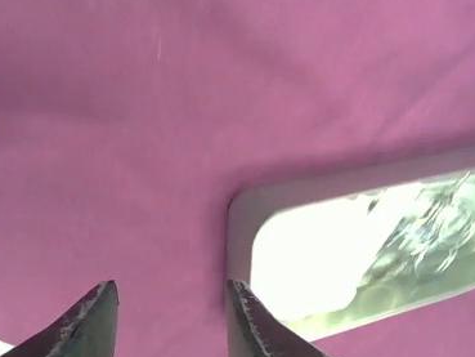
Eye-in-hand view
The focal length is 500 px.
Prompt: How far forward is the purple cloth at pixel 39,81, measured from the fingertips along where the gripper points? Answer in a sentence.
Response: Along the tool axis, the purple cloth at pixel 39,81 sits beyond the tool tip by 0.072m.

